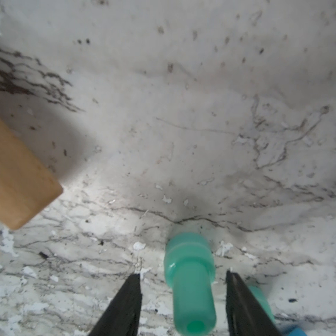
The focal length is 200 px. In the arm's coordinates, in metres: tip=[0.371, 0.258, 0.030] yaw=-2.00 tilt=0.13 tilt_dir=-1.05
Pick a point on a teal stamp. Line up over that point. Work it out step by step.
Teal stamp: pixel (189, 289)
Spot straight below the gripper: (179, 287)
Error right in the image ≈ 0.003 m
Error up in the image ≈ 0.009 m
Image right, in the arm's axes = (cos(yaw), sin(yaw)) = (cos(-2.00), sin(-2.00)) = (-0.416, -0.909)
Image up, in the arm's axes = (-sin(yaw), cos(yaw)) = (0.909, -0.416)
Move = error right × image right + error up × image up = 0.003 × (-0.416, -0.909) + 0.009 × (0.909, -0.416) = (0.007, -0.006) m
New position = tip + move = (0.371, 0.258) + (0.007, -0.006) = (0.378, 0.252) m
Distance to move = √(0.007² + (-0.006)²) = 0.009 m
Lined up to begin with (within 0.02 m)? 0.009 < 0.02, so yes
